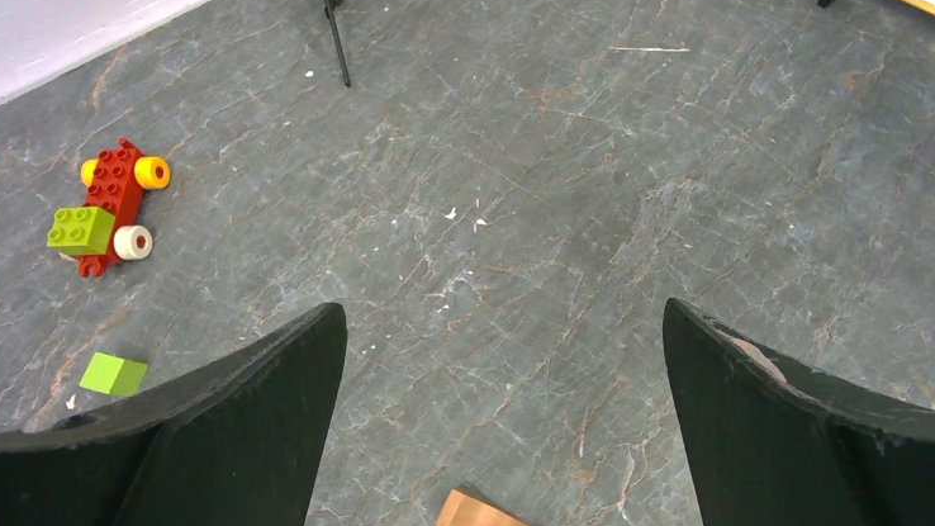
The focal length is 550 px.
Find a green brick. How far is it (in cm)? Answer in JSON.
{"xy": [80, 235], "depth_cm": 39.8}
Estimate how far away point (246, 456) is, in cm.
9.2
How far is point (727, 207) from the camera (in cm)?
42.0
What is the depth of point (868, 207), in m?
0.41
